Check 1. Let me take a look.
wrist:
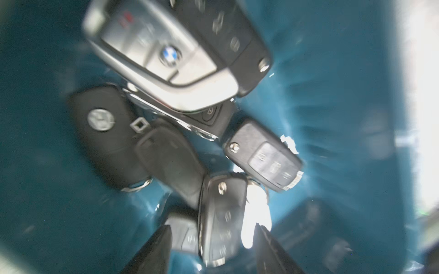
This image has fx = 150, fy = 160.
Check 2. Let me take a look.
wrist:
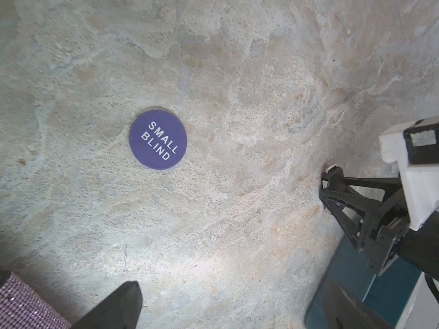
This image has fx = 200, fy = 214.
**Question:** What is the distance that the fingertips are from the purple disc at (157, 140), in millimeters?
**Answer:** Around 125 mm, I'd say.

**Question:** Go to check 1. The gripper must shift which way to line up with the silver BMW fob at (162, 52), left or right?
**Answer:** I'd say left.

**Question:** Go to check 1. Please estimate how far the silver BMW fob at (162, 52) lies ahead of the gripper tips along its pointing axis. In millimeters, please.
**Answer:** Estimated 24 mm.

